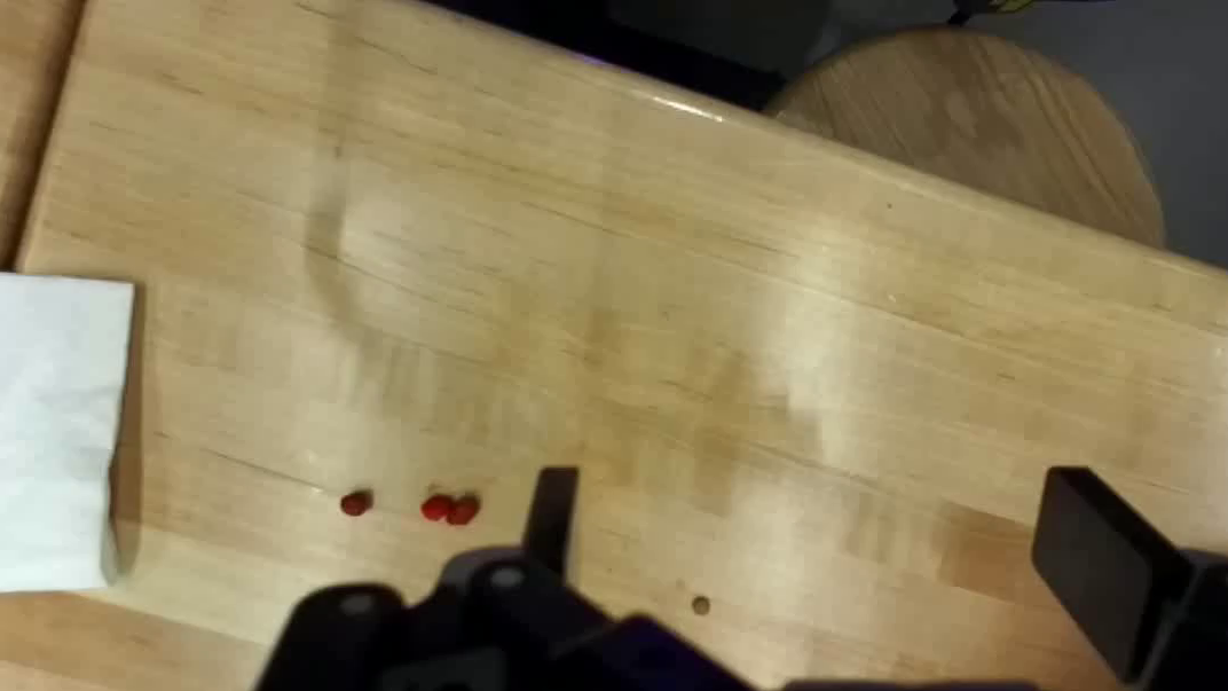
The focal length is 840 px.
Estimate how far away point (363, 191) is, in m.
0.257
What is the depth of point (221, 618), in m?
0.261
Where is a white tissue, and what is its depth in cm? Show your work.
Position in the image: (23, 330)
Edges: (28, 276), (28, 589)
Apparent span = 589 - 276 = 313 px
Real span ≈ 9.3 cm
Distance from the camera = focal length * real span / apparent span = 840 * 9.3 / 313 = 25.0 cm
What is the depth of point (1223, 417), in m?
0.278
